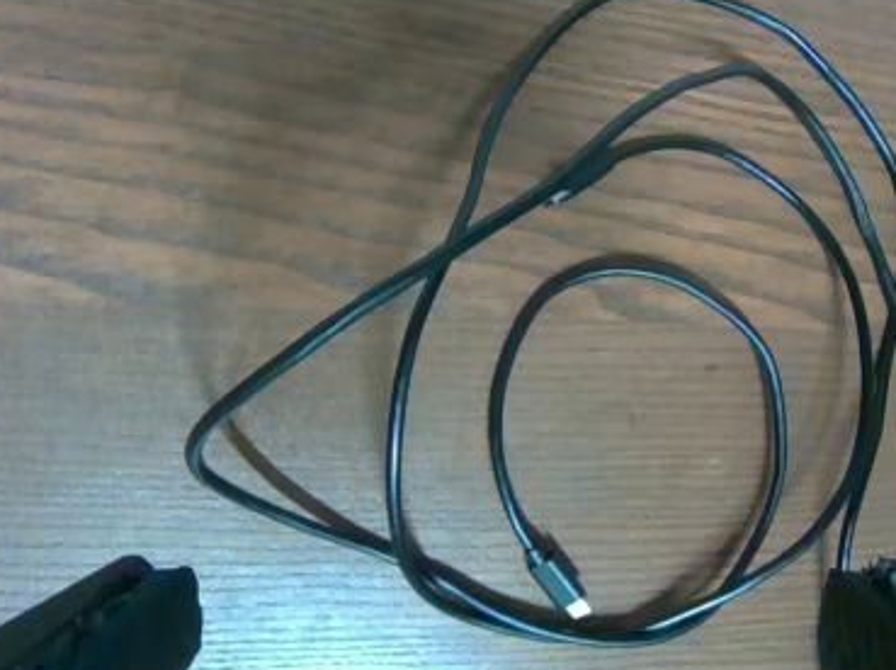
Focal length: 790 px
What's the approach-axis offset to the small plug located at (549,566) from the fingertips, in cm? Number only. 14.2
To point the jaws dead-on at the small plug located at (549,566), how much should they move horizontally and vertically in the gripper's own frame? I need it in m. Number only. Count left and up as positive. -0.012, -0.126
